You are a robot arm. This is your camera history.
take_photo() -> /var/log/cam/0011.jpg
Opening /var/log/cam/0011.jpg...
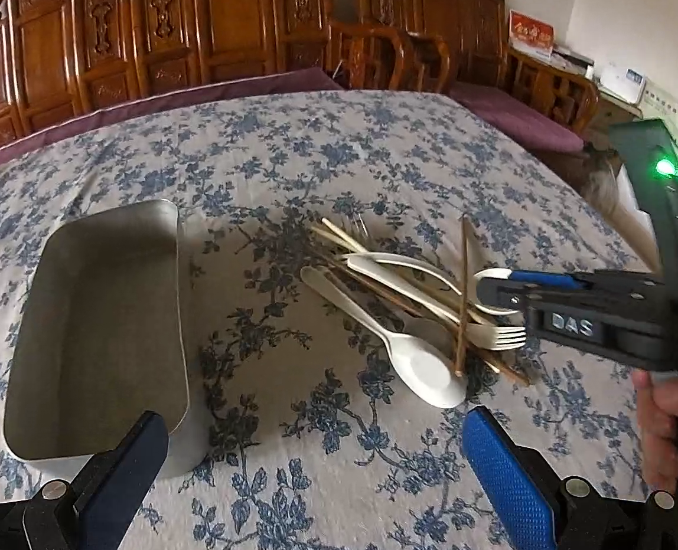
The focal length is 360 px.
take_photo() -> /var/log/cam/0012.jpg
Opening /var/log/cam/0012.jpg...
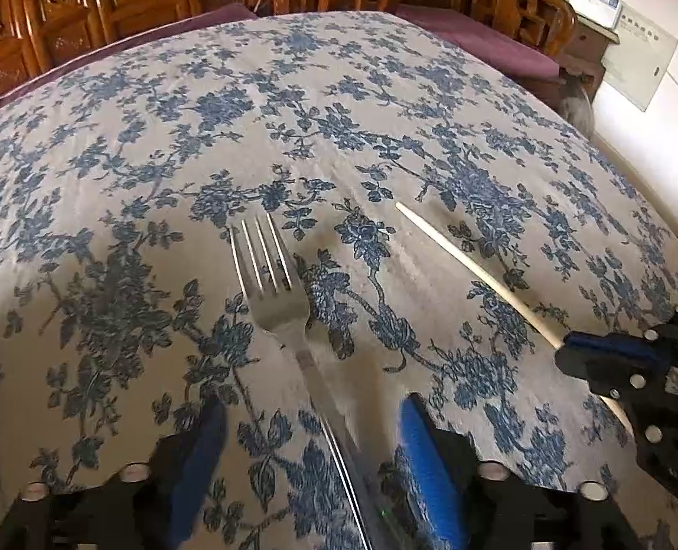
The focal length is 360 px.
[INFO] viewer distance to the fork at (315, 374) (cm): 14.8
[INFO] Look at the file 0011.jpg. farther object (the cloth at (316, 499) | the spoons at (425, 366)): spoons
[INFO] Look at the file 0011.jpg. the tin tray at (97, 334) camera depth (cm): 23.5
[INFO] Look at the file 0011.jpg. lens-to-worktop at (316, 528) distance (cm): 16.2
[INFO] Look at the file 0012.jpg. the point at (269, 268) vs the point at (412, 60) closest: point at (269, 268)
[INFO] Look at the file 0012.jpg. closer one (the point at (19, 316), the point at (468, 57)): point at (19, 316)
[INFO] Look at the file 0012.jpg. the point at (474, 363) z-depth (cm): 15.7
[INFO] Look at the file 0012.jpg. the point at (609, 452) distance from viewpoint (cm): 13.3
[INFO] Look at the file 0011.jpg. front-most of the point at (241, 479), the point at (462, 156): point at (241, 479)
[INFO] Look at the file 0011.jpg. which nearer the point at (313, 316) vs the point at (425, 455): point at (425, 455)
